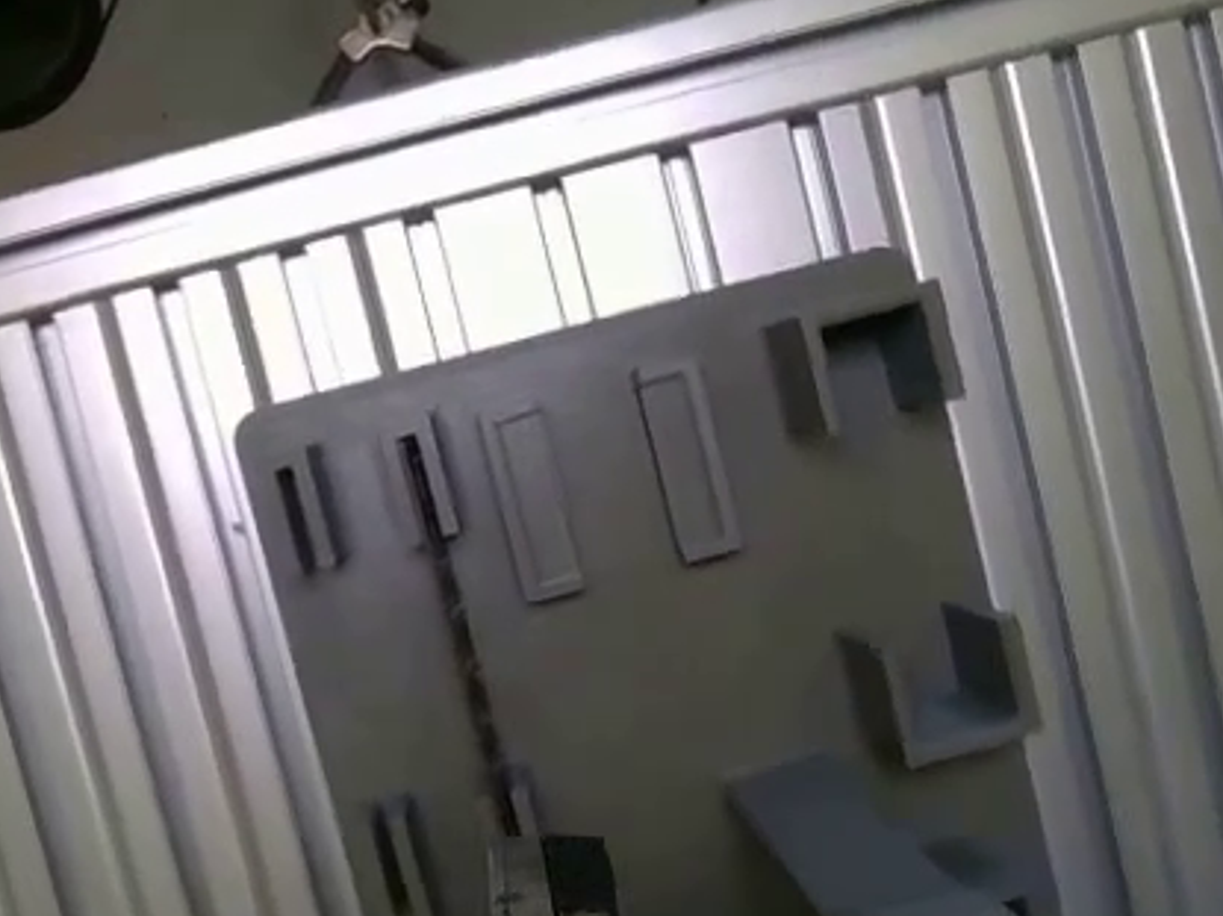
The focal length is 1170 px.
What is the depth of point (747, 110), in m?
0.345
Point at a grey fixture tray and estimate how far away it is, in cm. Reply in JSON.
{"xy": [685, 519], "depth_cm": 34.0}
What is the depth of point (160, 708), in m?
0.359
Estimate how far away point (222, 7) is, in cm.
112.3
